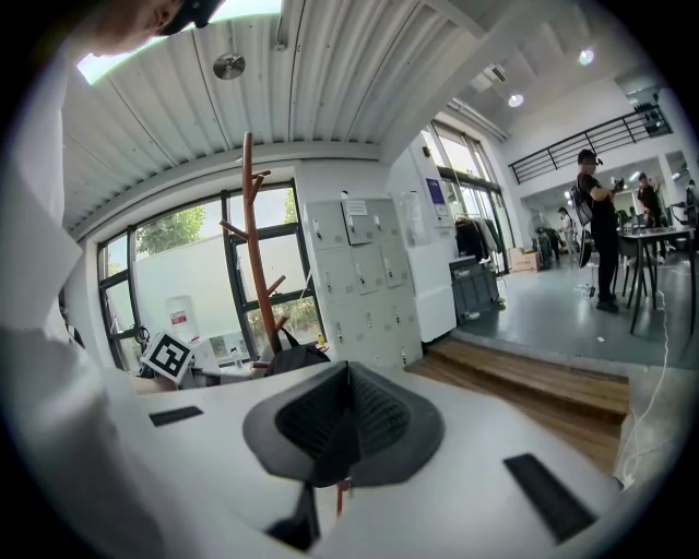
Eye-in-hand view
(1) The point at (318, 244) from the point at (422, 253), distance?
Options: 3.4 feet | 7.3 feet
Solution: 3.4 feet
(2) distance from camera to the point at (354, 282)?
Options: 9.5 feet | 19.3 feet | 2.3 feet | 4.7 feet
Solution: 4.7 feet
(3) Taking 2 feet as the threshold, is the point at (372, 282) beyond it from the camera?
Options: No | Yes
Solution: Yes
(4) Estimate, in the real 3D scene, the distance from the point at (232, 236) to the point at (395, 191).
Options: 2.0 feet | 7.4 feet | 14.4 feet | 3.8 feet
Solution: 7.4 feet
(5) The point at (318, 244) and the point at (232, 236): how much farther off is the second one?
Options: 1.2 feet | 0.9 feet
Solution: 1.2 feet
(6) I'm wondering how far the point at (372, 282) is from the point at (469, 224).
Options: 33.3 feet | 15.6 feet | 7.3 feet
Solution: 7.3 feet
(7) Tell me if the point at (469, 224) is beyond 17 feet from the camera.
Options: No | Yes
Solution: No
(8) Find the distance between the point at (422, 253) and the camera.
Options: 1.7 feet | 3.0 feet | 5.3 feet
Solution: 5.3 feet
